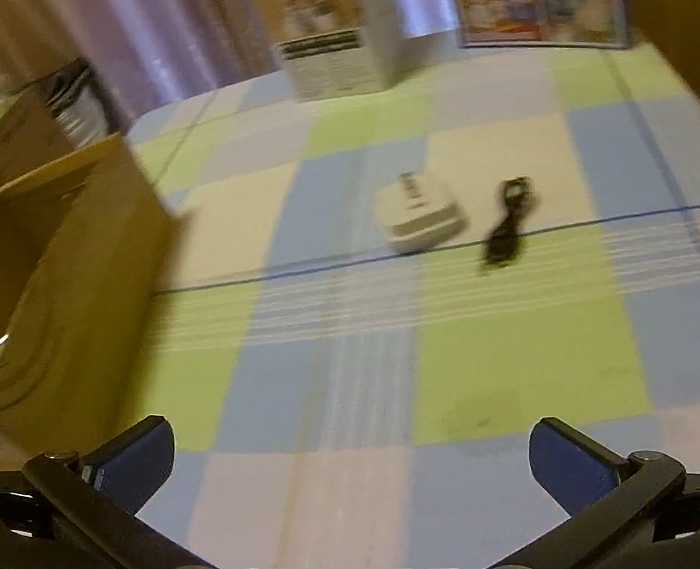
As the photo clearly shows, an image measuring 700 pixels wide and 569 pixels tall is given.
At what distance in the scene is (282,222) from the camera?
534 millimetres

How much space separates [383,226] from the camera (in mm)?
448

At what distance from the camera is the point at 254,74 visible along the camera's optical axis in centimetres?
162.4

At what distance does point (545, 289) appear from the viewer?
0.380 metres

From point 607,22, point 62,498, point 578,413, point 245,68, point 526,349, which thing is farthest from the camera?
point 245,68

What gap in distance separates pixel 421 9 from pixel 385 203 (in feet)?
4.160

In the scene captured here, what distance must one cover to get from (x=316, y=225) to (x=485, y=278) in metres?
0.180

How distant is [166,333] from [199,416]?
0.111 m

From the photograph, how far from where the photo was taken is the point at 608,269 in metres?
0.372

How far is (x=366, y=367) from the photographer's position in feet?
1.261

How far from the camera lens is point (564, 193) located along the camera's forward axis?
439 millimetres

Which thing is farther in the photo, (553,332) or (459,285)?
(459,285)

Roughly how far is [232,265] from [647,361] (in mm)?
371

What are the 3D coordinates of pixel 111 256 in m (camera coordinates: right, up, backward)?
(-0.215, 0.026, -0.458)

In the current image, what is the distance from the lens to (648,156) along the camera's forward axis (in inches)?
17.06

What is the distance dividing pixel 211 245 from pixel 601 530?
0.518m

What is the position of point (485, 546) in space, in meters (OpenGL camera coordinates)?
(0.075, -0.145, -0.270)

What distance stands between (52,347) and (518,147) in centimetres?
44.4

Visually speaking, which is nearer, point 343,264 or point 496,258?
point 496,258

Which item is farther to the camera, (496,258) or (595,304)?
(496,258)

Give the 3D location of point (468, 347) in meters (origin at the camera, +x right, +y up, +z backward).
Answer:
(0.082, -0.043, -0.368)

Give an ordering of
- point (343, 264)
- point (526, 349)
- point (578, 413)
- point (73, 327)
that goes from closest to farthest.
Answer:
point (578, 413) < point (526, 349) < point (73, 327) < point (343, 264)

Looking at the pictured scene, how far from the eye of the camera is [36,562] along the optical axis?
0.053 meters
